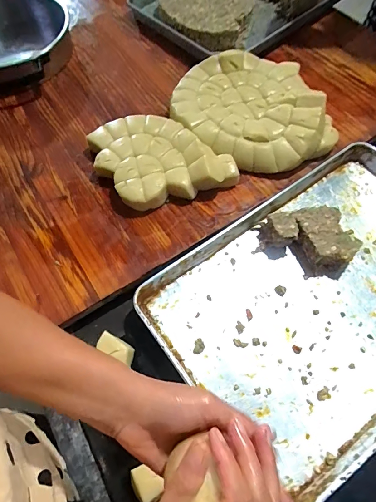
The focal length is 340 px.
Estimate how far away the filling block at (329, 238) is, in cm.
65.4
